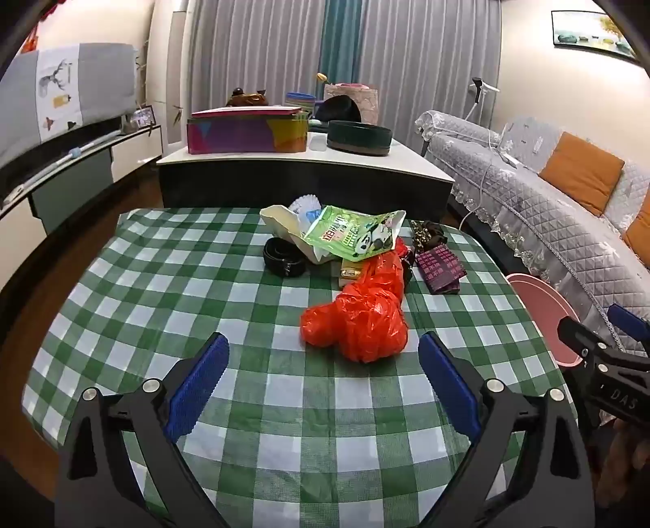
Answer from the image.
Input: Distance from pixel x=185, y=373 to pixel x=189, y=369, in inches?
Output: About 0.1 inches
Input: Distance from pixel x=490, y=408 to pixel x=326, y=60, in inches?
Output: About 91.8 inches
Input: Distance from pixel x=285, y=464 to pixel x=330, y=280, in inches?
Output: About 8.6 inches
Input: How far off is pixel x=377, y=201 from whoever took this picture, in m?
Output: About 0.448 meters
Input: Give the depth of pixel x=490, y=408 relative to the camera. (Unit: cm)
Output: About 5.6 centimeters
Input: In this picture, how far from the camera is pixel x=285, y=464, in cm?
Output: About 14.1 centimeters
